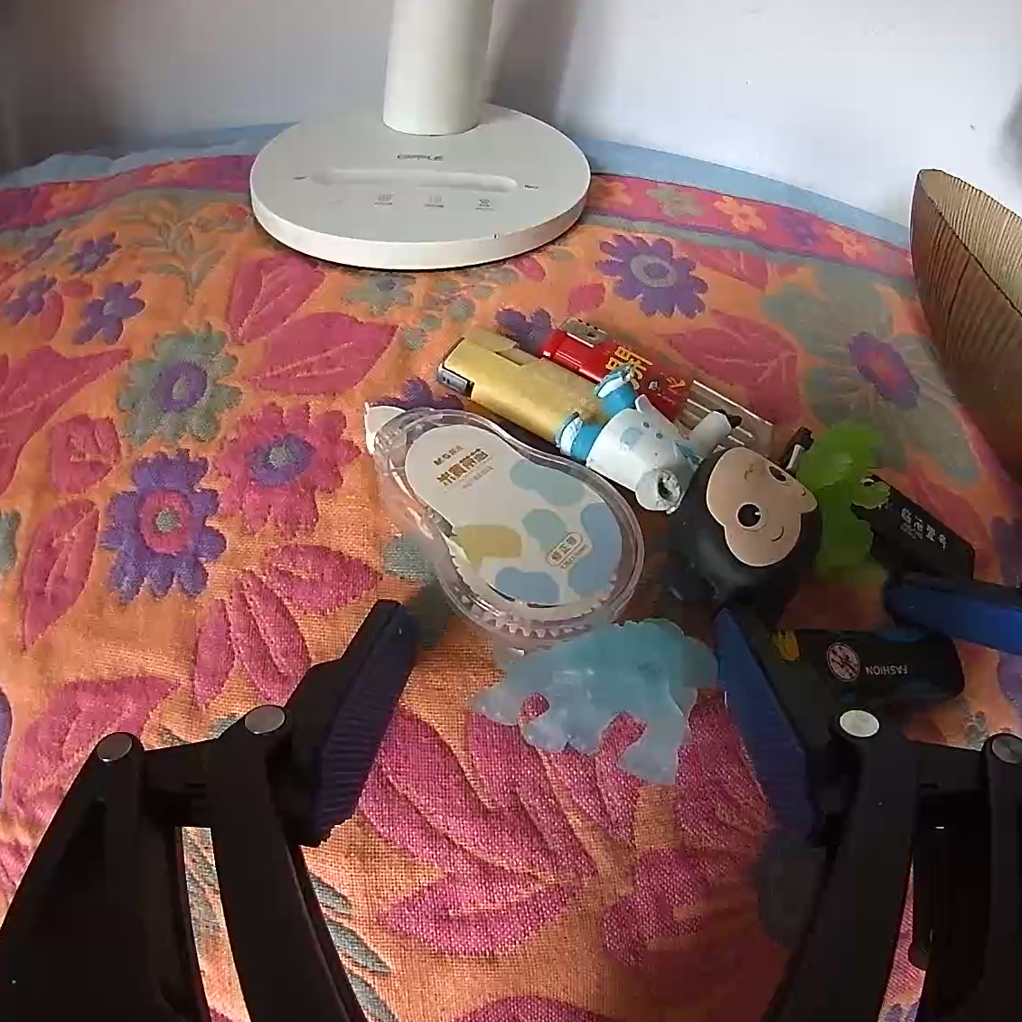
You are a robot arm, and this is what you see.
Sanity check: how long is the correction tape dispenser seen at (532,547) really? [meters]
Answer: 0.065 m
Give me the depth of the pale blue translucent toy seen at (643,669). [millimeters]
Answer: 113 mm
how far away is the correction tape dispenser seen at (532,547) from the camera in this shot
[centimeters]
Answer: 11.9 cm
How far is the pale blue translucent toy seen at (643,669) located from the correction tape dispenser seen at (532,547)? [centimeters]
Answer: 3.6 cm
